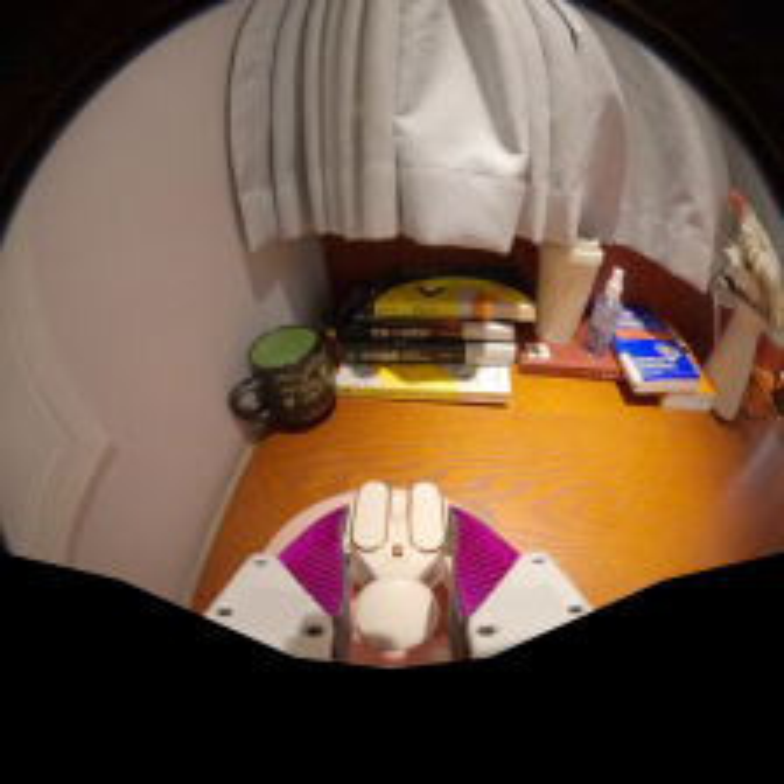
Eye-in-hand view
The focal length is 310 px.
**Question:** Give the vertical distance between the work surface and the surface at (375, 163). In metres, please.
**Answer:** 0.27 m

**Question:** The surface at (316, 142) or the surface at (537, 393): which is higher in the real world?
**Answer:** the surface at (316, 142)

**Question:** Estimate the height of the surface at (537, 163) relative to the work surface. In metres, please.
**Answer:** 0.27 m

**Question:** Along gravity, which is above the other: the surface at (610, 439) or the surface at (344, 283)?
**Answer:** the surface at (344, 283)

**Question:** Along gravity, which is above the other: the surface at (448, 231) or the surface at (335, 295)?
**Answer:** the surface at (448, 231)

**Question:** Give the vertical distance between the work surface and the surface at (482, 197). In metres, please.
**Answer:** 0.23 m

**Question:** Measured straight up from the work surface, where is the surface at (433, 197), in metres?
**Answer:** 0.23 m

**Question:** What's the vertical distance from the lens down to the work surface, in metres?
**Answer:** 0.27 m

